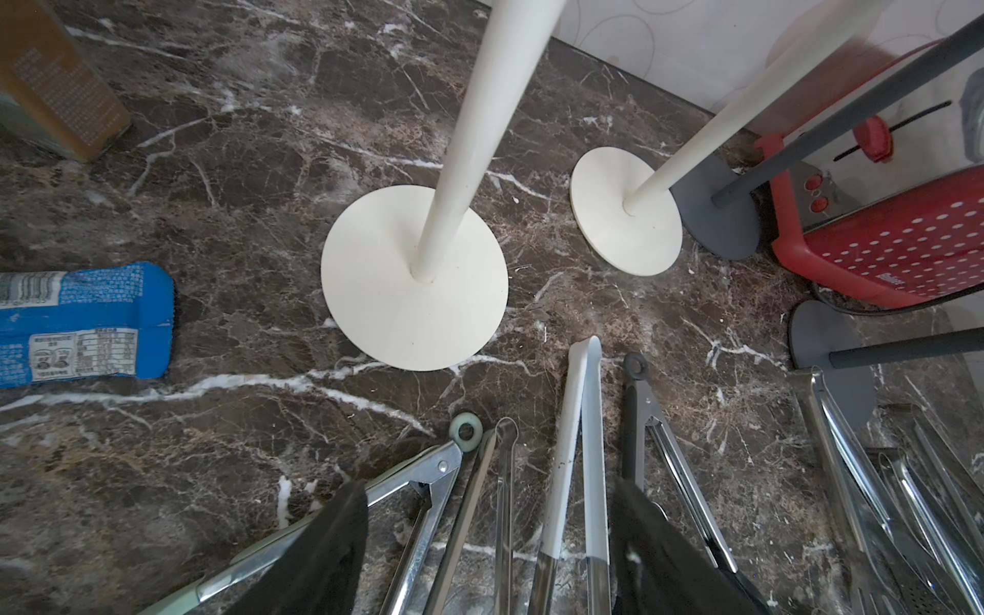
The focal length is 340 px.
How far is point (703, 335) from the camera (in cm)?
34.8
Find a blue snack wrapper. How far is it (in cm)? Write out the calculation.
Pixel: (83, 323)
Edge pixels: (82, 270), (89, 376)
Span in pixels = sqrt((89 - 82)^2 + (376 - 270)^2) = 106 px
Real span: about 5.4 cm
Depth = focal length * real span / span in pixels = 340 * 5.4 / 106 = 17.3 cm
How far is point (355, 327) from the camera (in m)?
0.232
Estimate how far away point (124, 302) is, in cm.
18.8
